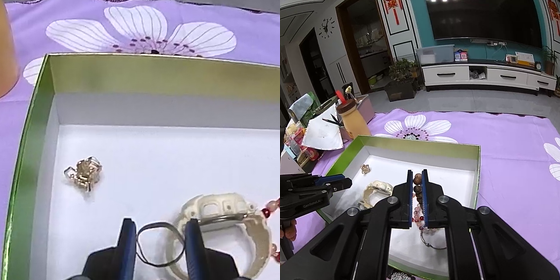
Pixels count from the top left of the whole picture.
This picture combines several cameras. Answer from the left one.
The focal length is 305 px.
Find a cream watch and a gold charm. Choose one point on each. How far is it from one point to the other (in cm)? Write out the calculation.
Cream watch: pixel (228, 222), depth ≈ 18.0 cm
Gold charm: pixel (83, 174), depth ≈ 20.0 cm
Gap in the image plane ≈ 9.7 cm
Depth gap = 20.0 − 18.0 = 2.0 cm
Total distance = √(gap in the image plane² + depth gap²) = √(9.7² + 2.0²) = 9.9 cm
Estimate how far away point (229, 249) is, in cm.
19.7
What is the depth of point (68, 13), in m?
0.34
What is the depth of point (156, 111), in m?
0.23
